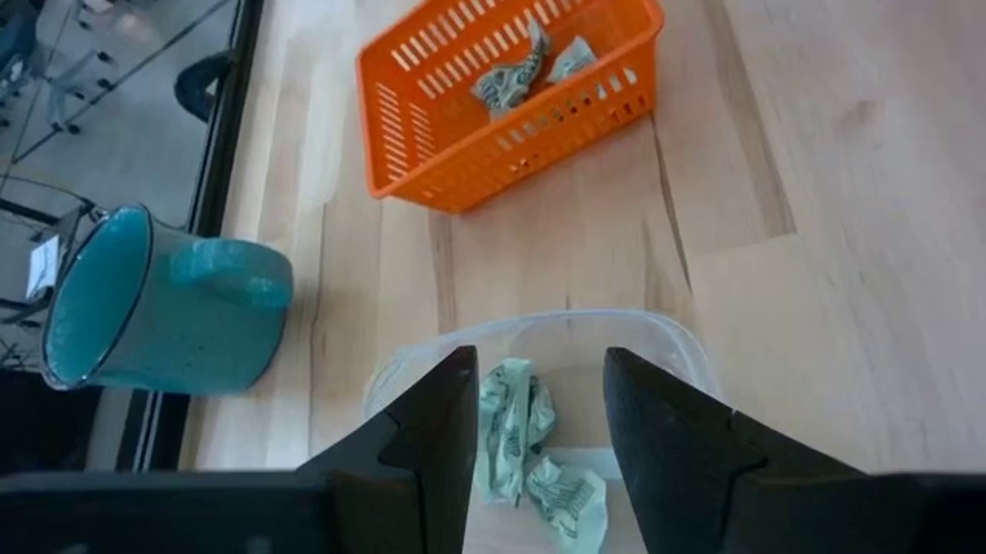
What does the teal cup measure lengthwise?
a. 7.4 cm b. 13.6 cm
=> b
